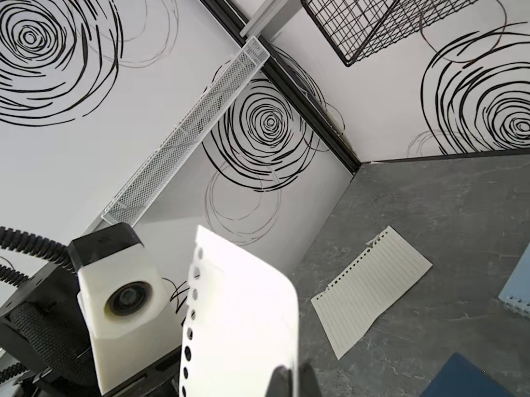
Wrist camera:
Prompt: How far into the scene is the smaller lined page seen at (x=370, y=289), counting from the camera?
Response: It's about 56.2 centimeters away.

